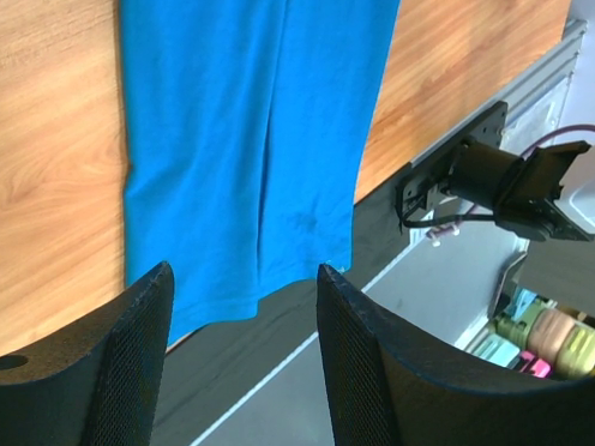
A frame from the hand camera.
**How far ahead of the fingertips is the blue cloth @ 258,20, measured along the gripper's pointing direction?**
I'd say 17.9 centimetres.

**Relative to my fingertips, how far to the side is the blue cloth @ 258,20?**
I'd say 0.7 centimetres right.

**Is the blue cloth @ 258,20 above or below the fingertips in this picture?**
In the picture, the blue cloth @ 258,20 is above the fingertips.

